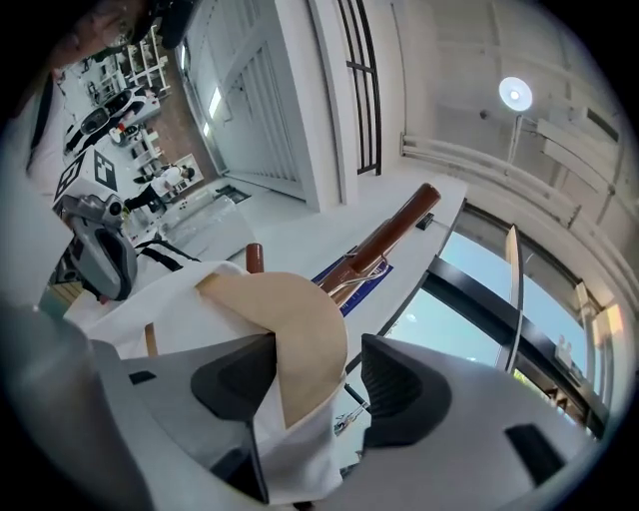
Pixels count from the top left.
Could you check if pixel [288, 353] is closer to the camera than 200 mm? Yes or no?
Yes.
Figure out the depth difference between pixel [401, 280] and the closer pixel [212, 319]
In millimeters, please. Leave out the unit.
688
Tell me how far it is between pixel [376, 255] and pixel [294, 251]. In millimeters, please. Leave out the unit.
1033
Compute the depth of pixel [294, 251] in camera coordinates. In millimeters, please. Leave out the unit.
1130
How far into the scene is pixel [376, 255], counting from the camera, in millimeters? Leave out the unit.
128
how far away is pixel [228, 147] from the camera in this shot
In millimeters, please. Leave out the unit.
3142
What's the range from the camera to pixel [432, 200], in millimeters? Leave out the unit.
92
